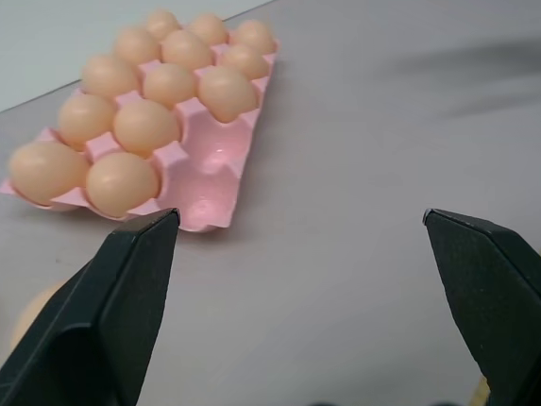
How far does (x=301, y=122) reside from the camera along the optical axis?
309 millimetres

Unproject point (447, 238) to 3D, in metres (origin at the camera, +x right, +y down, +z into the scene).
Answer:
(0.044, 0.009, 0.093)

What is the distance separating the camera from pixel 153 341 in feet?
0.264

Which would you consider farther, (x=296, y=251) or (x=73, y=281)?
(x=296, y=251)

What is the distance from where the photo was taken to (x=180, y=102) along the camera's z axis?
0.259 metres

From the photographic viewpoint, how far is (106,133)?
23.5 centimetres

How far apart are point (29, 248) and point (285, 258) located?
5.95 inches

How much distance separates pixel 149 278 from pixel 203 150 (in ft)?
0.622

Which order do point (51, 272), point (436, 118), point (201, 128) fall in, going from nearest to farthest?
point (51, 272)
point (201, 128)
point (436, 118)

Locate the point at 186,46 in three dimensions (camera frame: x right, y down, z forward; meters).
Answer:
(-0.066, -0.124, 0.292)

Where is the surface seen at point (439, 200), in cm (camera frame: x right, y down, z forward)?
(11.5, -0.2, 25.3)

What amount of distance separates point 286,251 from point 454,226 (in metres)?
0.138

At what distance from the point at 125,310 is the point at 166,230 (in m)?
0.027

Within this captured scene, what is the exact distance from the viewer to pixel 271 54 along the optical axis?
0.327 metres

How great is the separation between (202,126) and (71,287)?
20.4 cm

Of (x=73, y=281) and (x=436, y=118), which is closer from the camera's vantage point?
(x=73, y=281)

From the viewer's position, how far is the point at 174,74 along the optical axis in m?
0.260

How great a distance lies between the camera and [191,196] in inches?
9.22

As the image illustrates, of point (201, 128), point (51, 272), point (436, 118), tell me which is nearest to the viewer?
point (51, 272)

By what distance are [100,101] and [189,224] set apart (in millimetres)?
106

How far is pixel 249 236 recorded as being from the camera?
22.8cm

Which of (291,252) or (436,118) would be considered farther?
(436,118)

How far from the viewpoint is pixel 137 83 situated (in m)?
0.276
